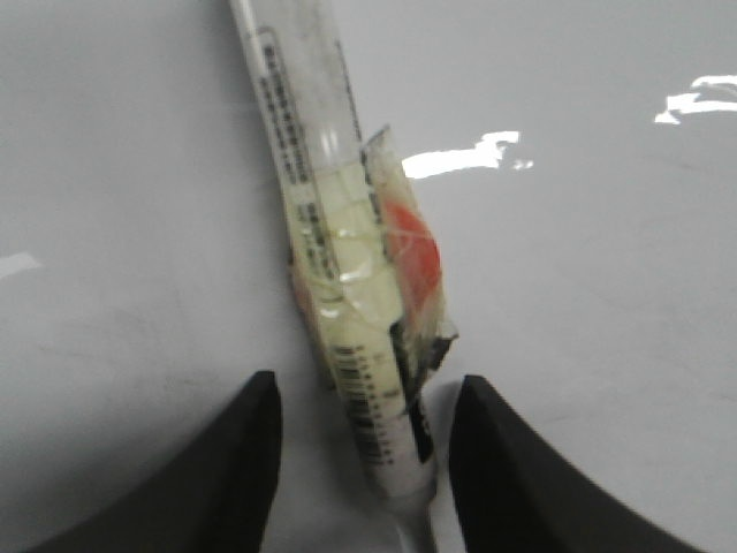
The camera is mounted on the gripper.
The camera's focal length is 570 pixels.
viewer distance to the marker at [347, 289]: 8.9 centimetres
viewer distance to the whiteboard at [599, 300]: 12.9 centimetres
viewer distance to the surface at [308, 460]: 12.7 centimetres
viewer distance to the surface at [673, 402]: 13.7 centimetres
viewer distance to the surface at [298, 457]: 12.7 centimetres
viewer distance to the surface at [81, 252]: 11.2 centimetres
